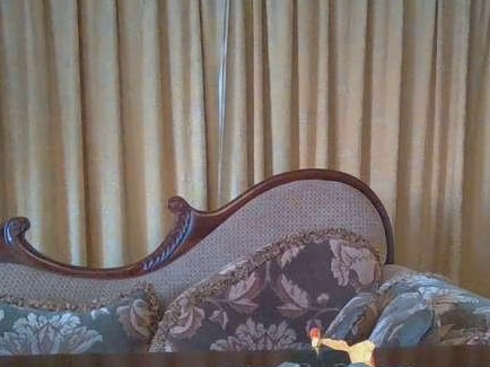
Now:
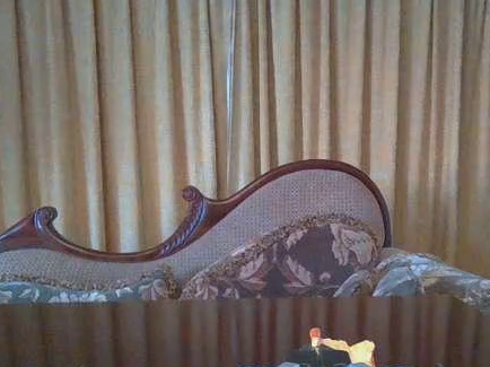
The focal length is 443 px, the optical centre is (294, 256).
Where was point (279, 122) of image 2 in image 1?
[274, 129]
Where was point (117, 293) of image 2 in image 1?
[93, 314]
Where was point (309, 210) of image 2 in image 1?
[306, 224]
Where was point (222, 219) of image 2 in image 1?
[211, 233]
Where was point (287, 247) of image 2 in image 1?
[281, 265]
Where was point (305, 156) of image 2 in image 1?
[302, 165]
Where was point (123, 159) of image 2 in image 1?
[107, 166]
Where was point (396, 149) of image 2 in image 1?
[398, 159]
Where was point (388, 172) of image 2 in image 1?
[390, 183]
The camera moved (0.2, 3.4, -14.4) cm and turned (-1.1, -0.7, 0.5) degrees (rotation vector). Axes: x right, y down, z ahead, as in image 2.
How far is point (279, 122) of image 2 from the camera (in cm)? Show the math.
Match in image 1: (274, 129)
Lens distortion: small
Without the rotation = (274, 129) rotated by (1.1, 0.7, -0.5) degrees = (278, 120)
Disparity in y = 120 - 122 = -2 px, too small to triangulate
Depth by eye: about 226.9 cm
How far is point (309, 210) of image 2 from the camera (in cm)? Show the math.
Match in image 1: (306, 224)
Lens distortion: small
Without the rotation = (306, 224) rotated by (1.1, 0.7, -0.5) degrees = (311, 215)
Disparity in y = 215 - 210 = 5 px, too small to triangulate
Depth by eye: about 171.8 cm
